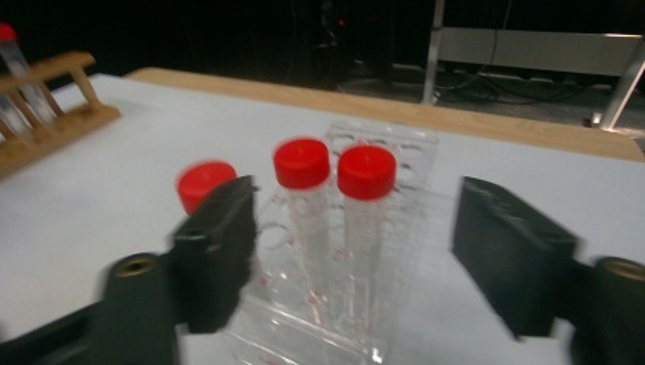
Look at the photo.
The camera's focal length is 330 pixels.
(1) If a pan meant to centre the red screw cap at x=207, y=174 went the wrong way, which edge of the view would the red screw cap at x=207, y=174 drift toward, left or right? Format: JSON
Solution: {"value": "left"}
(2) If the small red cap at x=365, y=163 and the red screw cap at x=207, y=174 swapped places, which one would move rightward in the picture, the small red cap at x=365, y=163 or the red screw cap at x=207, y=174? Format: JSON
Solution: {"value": "the red screw cap"}
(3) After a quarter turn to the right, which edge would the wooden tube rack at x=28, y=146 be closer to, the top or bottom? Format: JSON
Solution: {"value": "top"}
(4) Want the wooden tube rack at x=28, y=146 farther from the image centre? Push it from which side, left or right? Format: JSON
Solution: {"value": "right"}
